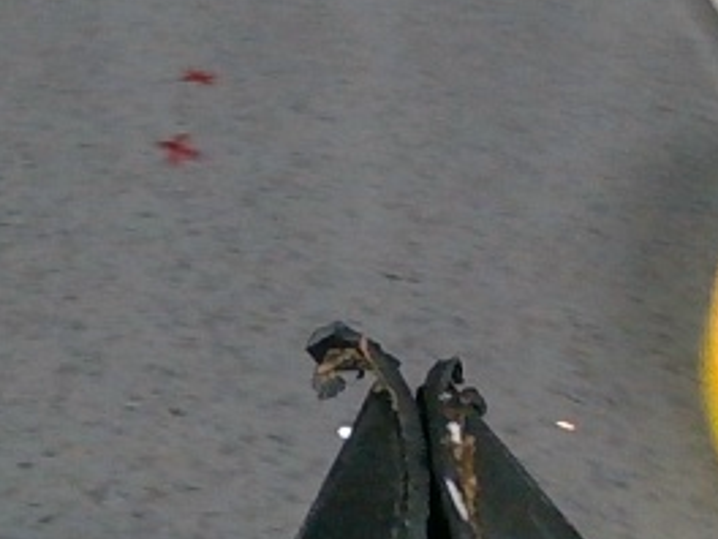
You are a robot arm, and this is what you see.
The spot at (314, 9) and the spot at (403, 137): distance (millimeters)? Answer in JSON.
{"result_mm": 104}
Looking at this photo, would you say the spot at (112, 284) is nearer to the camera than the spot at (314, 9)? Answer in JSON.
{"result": true}
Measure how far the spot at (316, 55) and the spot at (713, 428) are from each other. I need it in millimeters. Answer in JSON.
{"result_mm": 212}
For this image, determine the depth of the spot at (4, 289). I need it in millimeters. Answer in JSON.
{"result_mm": 289}
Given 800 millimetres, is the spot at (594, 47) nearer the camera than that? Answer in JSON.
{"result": true}
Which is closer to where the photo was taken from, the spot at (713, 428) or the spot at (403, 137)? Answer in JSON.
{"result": "spot at (713, 428)"}
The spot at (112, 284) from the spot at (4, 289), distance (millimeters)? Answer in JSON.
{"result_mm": 29}
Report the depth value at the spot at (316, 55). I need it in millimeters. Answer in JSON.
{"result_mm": 410}
